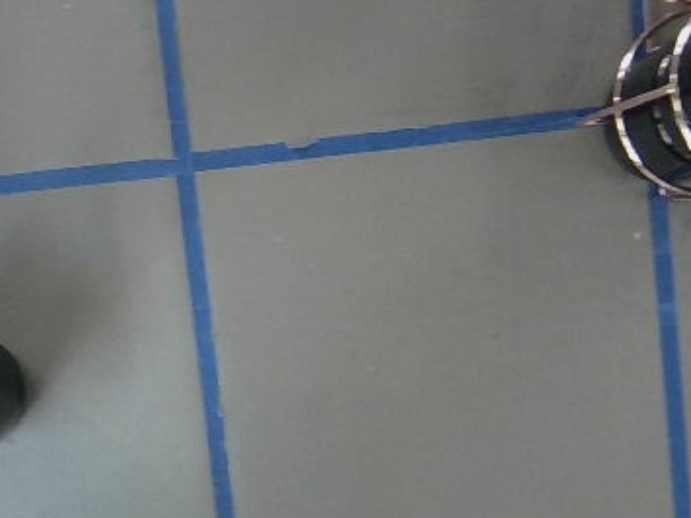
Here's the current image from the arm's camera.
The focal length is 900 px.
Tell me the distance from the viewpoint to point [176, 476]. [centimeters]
approx. 47.6 cm
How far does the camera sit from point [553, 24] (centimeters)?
approx. 47.9 cm
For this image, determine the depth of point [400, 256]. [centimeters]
approx. 48.0 cm
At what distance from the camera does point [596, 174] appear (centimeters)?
approx. 48.6 cm
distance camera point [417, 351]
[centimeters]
approx. 48.3 cm
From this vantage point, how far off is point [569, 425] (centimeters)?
approx. 49.3 cm
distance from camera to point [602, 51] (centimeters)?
approx. 48.2 cm
